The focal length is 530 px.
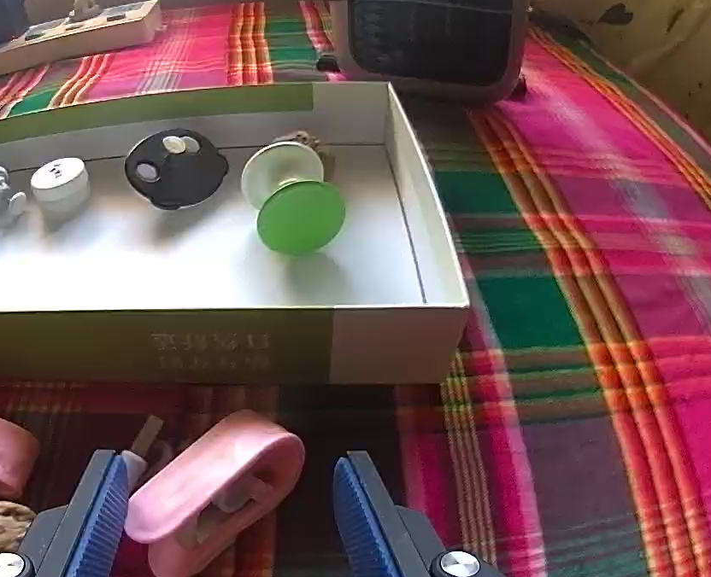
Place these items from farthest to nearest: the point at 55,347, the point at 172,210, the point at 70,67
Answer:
the point at 70,67, the point at 172,210, the point at 55,347

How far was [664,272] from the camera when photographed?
217 mm

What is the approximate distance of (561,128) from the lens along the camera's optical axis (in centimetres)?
30.7

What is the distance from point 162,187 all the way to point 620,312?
0.645ft

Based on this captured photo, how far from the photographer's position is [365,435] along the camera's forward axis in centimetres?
15.2

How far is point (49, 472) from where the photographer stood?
0.432ft

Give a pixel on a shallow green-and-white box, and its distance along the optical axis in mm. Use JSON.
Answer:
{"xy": [94, 340], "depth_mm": 137}

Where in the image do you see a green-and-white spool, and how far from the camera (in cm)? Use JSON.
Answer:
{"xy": [290, 203], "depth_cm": 18.4}

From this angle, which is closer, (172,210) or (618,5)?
(172,210)

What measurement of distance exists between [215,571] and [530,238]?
7.12 inches

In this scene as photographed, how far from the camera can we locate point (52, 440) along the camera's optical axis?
13.9cm

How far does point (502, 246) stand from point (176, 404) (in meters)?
0.145

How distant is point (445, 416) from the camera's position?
0.521 ft

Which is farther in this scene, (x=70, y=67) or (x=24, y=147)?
(x=70, y=67)

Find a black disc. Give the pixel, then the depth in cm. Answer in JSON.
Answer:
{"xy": [178, 166], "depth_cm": 21.5}

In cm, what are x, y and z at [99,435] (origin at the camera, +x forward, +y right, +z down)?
(14.3, -7.7, 4.5)

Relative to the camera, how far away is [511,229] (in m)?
0.228

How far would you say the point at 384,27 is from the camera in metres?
0.280

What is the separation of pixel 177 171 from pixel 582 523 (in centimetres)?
20.3

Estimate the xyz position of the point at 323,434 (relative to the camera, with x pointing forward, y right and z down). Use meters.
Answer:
(0.151, -0.009, 0.043)
